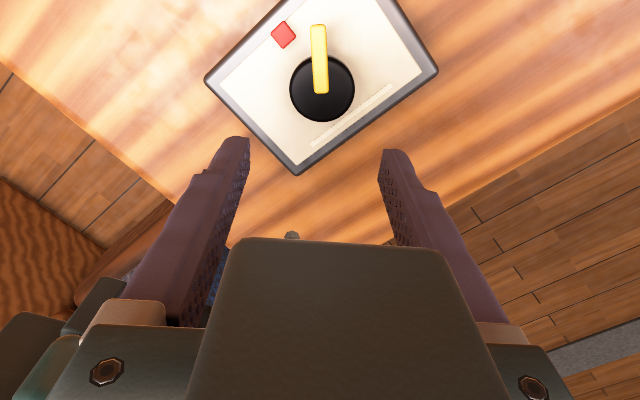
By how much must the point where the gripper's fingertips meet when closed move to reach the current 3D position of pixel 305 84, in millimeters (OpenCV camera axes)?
(-10, -73, 119)

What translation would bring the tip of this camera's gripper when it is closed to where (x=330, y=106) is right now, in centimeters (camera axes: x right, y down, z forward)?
(1.1, -5.8, 12.8)

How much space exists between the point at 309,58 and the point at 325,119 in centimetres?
5.0

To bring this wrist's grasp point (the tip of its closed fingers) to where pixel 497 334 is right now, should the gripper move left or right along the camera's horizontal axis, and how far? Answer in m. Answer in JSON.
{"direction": "right", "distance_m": 0.041}

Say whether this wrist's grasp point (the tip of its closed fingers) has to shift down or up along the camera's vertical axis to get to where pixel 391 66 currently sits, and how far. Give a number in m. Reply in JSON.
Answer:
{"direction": "up", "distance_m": 0.093}

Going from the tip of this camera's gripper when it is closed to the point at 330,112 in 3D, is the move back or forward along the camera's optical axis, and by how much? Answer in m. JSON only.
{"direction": "forward", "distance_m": 0.131}

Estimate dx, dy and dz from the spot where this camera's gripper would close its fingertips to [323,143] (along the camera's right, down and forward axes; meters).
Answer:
(0.005, -0.035, 0.174)

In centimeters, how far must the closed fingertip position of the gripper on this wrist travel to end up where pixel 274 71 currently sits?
17.1

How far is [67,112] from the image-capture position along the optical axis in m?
0.363

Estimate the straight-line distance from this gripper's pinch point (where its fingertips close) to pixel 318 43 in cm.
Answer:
13.6

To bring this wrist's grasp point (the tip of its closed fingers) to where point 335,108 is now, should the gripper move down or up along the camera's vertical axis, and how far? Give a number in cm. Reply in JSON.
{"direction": "up", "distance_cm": 5.7}

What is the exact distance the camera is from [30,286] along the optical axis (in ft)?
3.707

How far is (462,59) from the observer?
32.2 centimetres

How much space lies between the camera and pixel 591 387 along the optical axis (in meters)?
1.842

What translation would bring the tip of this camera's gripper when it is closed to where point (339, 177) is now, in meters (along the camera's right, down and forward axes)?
(0.023, -0.005, 0.224)

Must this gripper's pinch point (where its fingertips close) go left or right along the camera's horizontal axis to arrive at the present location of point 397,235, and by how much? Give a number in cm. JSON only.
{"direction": "right", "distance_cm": 3.0}

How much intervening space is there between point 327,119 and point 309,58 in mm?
50

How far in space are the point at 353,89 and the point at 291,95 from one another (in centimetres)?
5.1

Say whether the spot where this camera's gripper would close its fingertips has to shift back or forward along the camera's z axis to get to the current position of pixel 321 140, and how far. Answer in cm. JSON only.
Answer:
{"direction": "forward", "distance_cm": 17.2}

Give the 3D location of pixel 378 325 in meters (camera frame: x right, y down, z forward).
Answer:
(0.006, 0.014, 0.039)
